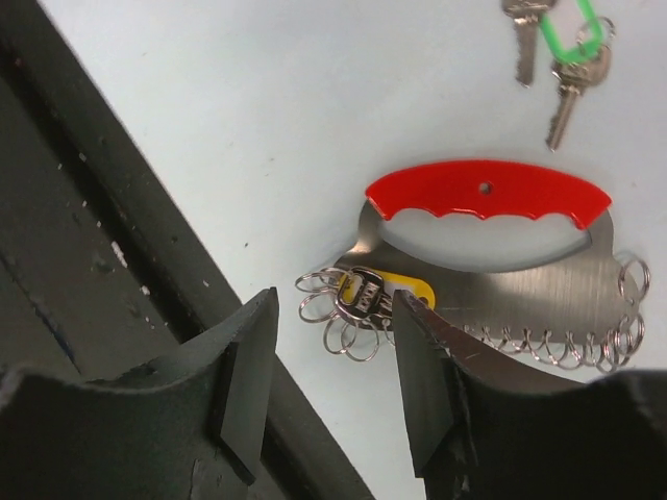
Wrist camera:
the grey metal plate near 543,286 forward offset from the fingertips along the tool axis (millimetres): 37
the grey metal plate near 543,286 left/right of gripper: right
the dark rail near 83,209 horizontal offset from tool tip (millimetres): 139 to the left
depth to the dark rail near 83,209 (millimetres): 223
